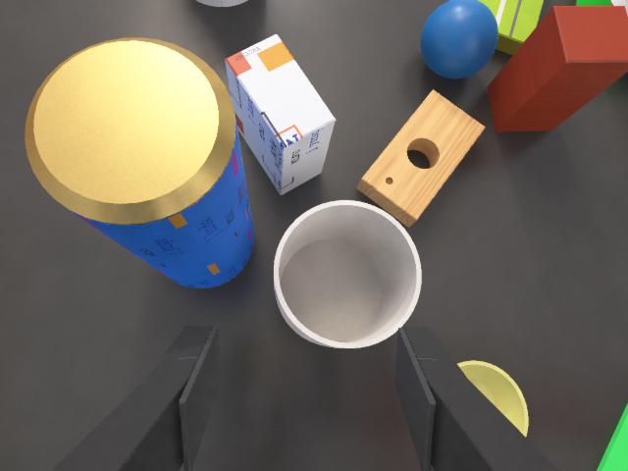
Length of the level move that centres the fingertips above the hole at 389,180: 102 mm
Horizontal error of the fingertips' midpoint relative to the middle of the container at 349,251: 37 mm
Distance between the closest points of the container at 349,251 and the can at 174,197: 16 mm
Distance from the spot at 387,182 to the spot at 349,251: 43 mm
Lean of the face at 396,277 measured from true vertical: 1°
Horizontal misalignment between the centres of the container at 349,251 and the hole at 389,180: 65 mm
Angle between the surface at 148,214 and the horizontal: 45°
